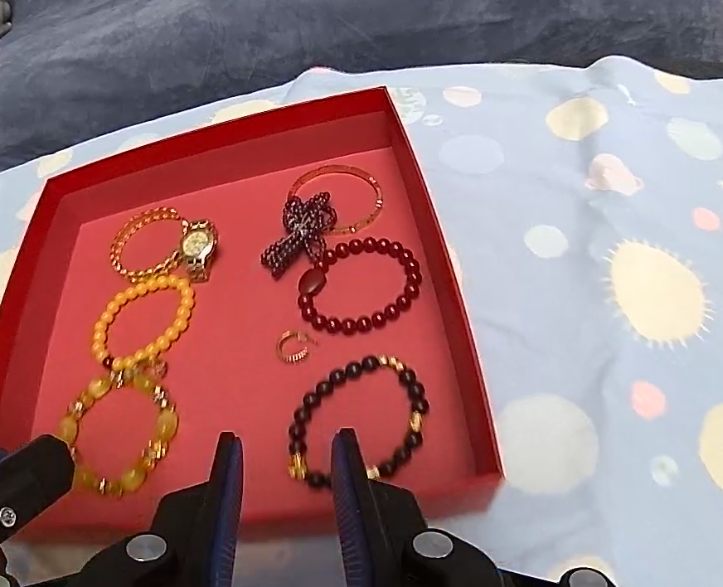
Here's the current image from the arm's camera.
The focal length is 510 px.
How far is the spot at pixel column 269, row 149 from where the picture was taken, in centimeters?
32.3 centimeters
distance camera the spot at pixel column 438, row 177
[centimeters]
31.5 centimeters
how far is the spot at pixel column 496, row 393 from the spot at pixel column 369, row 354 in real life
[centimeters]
6.4 centimeters
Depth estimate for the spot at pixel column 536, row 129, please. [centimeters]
33.1 centimeters
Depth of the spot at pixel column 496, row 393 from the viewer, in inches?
8.9 inches
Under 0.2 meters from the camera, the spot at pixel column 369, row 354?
nope
